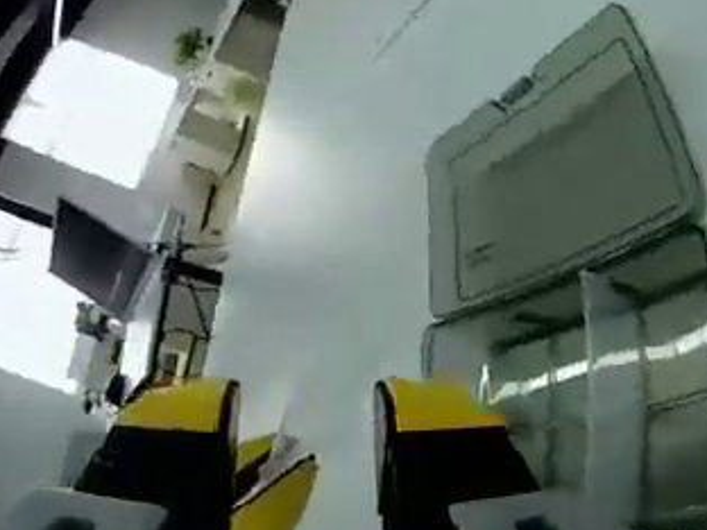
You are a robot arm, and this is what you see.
[request] What depth does the camera see pixel (624, 415) at? Tell me briefly.
[reply] 17.3 cm or so.
[request] Where along the depth axis is pixel (395, 80), counting from the camera? Tell me briefly.
[reply] 49.4 cm from the camera.
[request] Please report the distance between the lens and pixel (343, 270). Tell me briefly.
[reply] Roughly 47.8 cm from the viewpoint.
[request] Pixel (513, 347) and pixel (241, 245): which one is nearer to the camera? Tell me briefly.
[reply] Should be pixel (513, 347).
[request] How far off is pixel (84, 44) from whoever took this picture? Tell me briefly.
[reply] Maybe 427.4 cm.
[request] Work out how far pixel (118, 234) is from pixel (624, 415). Tell me briefly.
[reply] Close to 87.6 cm.
